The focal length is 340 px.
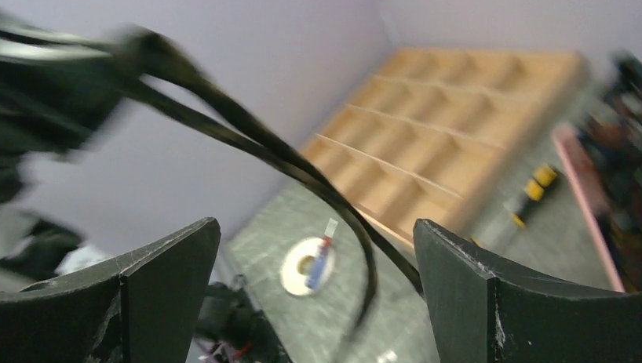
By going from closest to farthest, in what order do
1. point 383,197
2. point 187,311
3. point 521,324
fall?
point 521,324
point 187,311
point 383,197

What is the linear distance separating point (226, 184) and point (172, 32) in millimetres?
351

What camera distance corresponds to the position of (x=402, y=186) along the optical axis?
606mm

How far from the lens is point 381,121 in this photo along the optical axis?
0.80 metres

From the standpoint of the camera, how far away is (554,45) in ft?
1.94

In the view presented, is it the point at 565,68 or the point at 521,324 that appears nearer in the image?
the point at 521,324

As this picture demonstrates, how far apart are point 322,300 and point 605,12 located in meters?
0.64

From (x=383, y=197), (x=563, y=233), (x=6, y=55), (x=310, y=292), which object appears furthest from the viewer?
(x=383, y=197)

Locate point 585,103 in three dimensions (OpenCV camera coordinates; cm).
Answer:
(44.8, -13.3, 55.9)

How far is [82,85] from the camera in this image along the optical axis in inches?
9.22

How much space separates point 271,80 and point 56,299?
2.598 ft

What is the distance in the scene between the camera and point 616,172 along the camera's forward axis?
41.9 cm

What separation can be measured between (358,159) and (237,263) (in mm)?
372

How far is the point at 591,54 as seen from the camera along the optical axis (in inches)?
21.82

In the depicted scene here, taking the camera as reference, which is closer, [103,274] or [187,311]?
[103,274]

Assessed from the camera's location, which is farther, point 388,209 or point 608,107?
point 388,209

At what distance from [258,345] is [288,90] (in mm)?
565

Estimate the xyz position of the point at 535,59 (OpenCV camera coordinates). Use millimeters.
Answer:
(406, -230, 629)

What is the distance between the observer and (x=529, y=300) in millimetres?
63

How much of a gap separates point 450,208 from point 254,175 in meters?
0.49

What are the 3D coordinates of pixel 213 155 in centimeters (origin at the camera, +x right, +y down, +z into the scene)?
(-25.1, -6.1, 80.3)

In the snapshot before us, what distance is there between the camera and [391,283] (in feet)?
1.81

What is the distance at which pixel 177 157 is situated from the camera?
0.77 m
